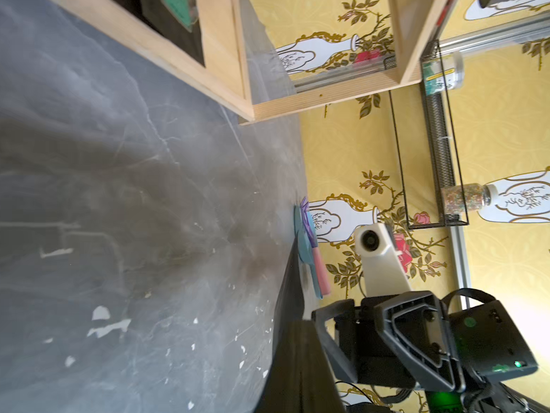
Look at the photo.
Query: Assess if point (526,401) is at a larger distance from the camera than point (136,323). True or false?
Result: true
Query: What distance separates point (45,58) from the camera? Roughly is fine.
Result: 13 cm
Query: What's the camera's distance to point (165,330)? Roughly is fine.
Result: 18 cm
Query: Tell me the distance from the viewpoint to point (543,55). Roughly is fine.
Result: 57 cm
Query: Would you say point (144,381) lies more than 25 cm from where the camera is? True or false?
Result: false
